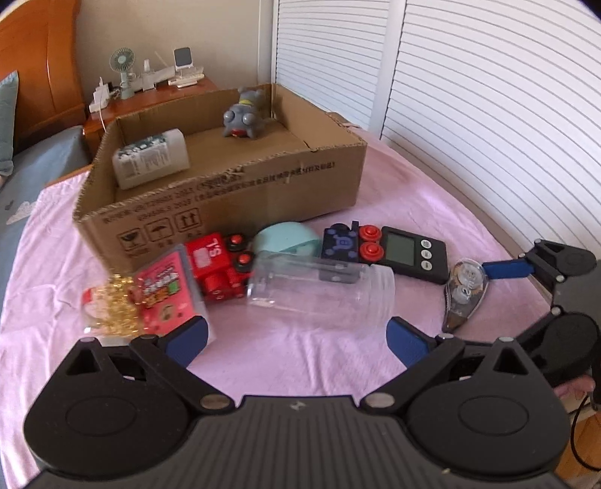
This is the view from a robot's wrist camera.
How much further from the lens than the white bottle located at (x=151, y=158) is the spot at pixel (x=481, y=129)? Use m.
Looks like 0.141 m.
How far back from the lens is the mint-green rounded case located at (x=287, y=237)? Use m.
0.229 m or so.
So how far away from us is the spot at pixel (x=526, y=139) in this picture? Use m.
That's 0.319 m.
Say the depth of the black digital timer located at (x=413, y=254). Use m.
Maybe 0.243 m.
